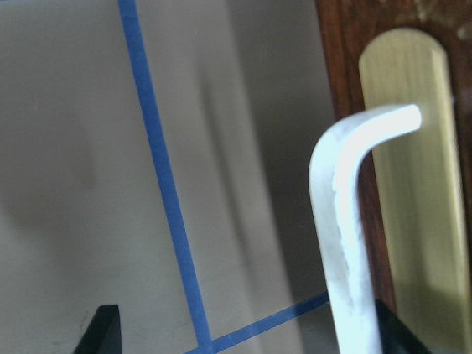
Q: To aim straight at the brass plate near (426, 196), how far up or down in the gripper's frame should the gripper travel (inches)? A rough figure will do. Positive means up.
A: +2
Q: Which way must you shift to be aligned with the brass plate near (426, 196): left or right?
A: right
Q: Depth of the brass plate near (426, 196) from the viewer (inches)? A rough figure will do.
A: 5
